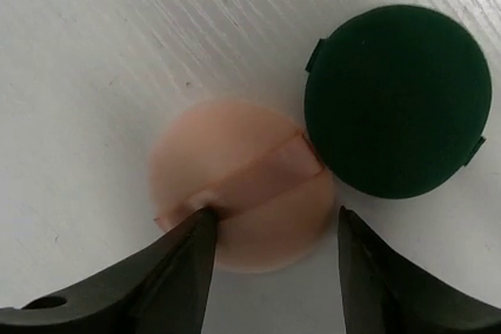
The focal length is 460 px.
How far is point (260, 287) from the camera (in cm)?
16.3
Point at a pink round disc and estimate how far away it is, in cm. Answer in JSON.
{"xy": [231, 157], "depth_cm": 13.8}
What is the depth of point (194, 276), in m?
0.12
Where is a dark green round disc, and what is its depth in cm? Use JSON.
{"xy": [398, 88], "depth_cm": 12.5}
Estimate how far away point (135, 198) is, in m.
0.16
